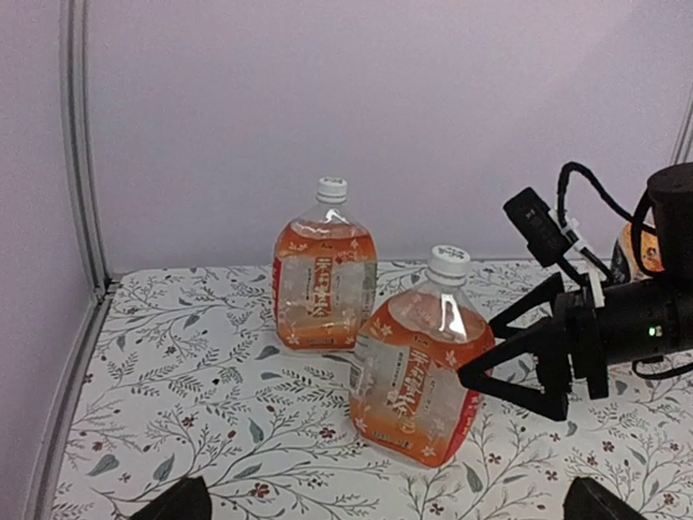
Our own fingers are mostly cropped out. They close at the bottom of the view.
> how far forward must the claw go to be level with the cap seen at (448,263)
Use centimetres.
21.0 cm
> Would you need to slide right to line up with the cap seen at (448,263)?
yes
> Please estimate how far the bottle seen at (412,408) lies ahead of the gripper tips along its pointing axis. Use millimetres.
213 mm
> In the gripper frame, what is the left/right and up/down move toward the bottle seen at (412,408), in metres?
0.022 m right / 0.154 m down
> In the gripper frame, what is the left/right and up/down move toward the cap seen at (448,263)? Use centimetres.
4.3 cm right / 2.0 cm down
